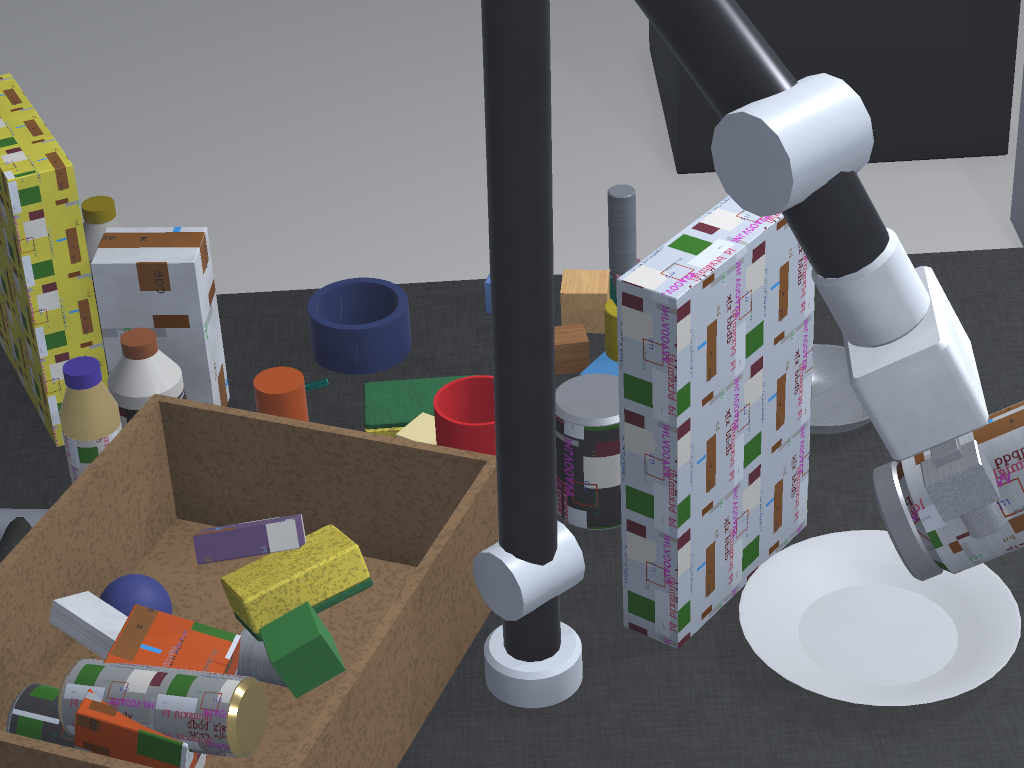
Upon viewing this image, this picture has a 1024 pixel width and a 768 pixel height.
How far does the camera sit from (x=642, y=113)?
3818 mm

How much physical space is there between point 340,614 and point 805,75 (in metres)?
1.99

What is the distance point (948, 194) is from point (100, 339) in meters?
1.92

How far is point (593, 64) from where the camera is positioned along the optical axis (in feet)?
13.09

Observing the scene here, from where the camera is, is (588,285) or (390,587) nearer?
(390,587)

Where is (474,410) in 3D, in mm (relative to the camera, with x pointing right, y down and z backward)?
(-31, 22, -1851)

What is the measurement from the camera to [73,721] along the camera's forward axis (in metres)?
1.50

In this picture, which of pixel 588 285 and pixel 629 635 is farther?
pixel 588 285

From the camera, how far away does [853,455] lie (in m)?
1.91

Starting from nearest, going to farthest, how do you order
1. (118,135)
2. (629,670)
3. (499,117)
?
(499,117) < (629,670) < (118,135)

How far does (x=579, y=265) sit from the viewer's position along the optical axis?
3398mm

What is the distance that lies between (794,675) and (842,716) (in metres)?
0.04

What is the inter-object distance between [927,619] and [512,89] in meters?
0.58

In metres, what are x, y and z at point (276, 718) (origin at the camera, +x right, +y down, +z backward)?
(-0.173, 0.245, -1.658)

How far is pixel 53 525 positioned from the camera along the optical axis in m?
1.68

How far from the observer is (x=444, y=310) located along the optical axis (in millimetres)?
2140

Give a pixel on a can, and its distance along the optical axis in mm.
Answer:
(174, 703), 1470 mm

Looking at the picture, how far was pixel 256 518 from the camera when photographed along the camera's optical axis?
6.032 ft
